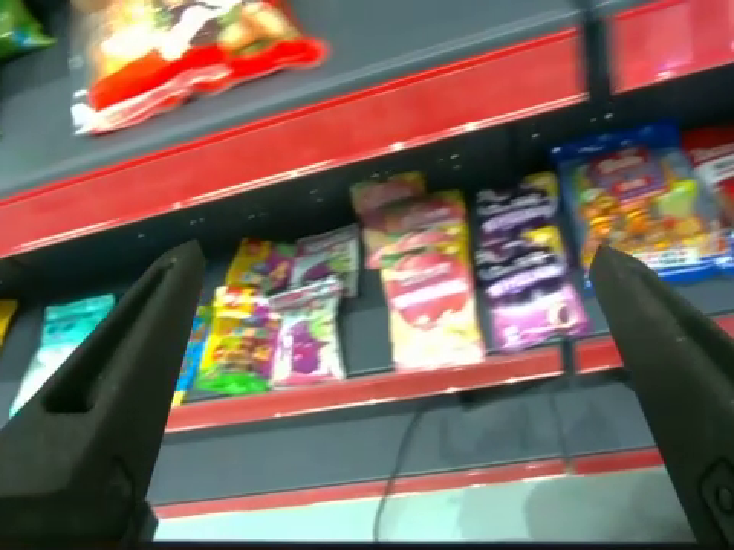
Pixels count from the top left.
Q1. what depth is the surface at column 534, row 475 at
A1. Looks like 94.1 centimeters.

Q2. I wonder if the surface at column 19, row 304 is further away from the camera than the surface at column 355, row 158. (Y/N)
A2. Y.

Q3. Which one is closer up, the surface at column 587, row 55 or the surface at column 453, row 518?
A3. The surface at column 587, row 55, by the look of it.

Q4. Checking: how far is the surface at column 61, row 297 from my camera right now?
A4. The surface at column 61, row 297 sits about 90.2 centimeters away.

